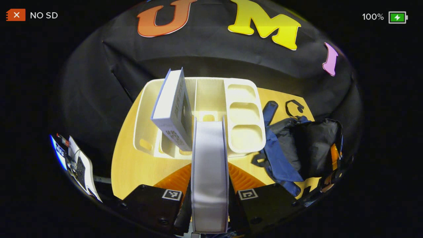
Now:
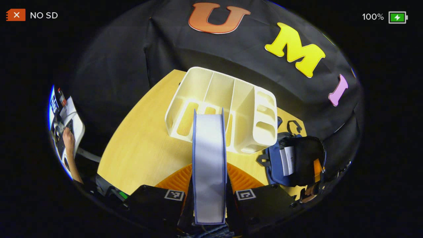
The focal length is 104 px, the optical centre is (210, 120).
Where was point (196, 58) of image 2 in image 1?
[162, 65]
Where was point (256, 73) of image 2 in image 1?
[230, 61]
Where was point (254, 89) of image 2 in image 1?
[223, 83]
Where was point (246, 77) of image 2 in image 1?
[220, 68]
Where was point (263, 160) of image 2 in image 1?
[261, 159]
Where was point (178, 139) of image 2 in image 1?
[161, 158]
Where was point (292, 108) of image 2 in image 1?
[287, 87]
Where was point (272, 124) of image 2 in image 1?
[256, 123]
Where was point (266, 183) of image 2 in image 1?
[268, 182]
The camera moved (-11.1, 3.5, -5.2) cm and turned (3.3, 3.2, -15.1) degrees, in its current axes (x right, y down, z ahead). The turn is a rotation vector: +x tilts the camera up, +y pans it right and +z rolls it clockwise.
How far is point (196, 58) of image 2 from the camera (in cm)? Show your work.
Match in image 1: (162, 65)
Lens distortion: too large to triangulate
Estimated depth: about 50.5 cm
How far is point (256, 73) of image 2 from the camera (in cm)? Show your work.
Match in image 1: (230, 61)
Lens distortion: too large to triangulate
Estimated depth: about 49.5 cm
